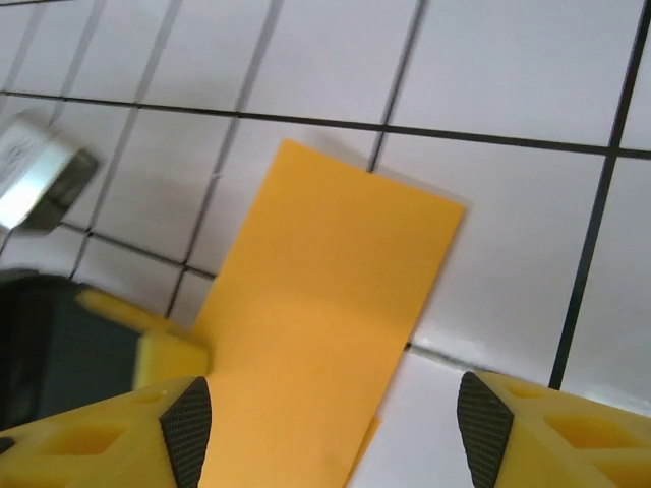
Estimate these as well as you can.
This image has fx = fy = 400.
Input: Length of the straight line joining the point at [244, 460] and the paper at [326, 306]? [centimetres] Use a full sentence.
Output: As the crow flies, the point at [244, 460] to the paper at [326, 306] is 9 centimetres.
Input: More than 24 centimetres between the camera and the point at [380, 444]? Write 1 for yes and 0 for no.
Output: 0
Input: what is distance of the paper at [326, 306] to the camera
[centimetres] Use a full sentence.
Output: From where the picture was taken, the paper at [326, 306] is about 20 centimetres away.
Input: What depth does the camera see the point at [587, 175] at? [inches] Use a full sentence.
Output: From where the picture was taken, the point at [587, 175] is about 6 inches away.
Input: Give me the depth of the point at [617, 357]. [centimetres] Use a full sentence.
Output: The camera sees the point at [617, 357] at a depth of 14 centimetres.
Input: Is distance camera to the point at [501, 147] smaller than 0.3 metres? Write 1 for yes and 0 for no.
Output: 1
